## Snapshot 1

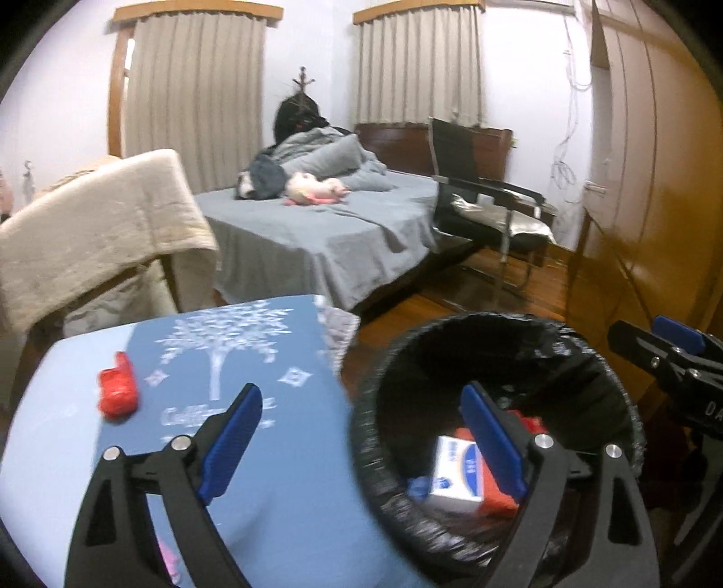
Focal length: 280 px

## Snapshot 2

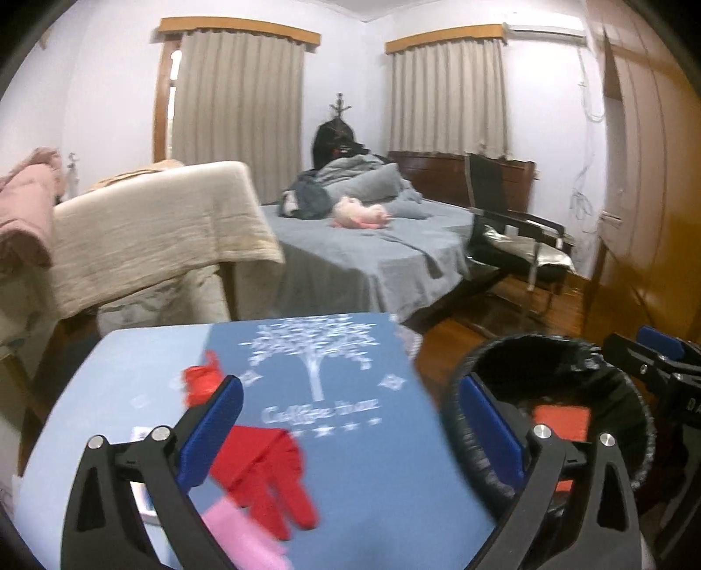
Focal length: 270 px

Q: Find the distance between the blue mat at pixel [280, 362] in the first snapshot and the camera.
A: 12.4 in
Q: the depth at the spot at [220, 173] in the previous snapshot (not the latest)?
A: 87.3 in
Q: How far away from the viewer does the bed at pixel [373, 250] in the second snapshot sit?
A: 38.6 in
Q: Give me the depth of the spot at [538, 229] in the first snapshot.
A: 40.4 in
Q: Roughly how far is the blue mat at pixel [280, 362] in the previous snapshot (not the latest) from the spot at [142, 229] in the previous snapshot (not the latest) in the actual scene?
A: 21.9 in
